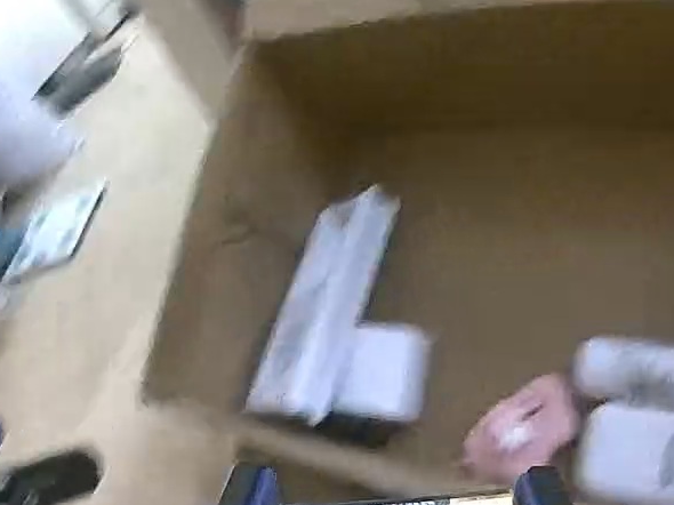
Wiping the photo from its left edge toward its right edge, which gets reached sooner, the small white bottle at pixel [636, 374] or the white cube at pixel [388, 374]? The white cube
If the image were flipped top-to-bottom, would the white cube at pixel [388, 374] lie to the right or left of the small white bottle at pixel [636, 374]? Left
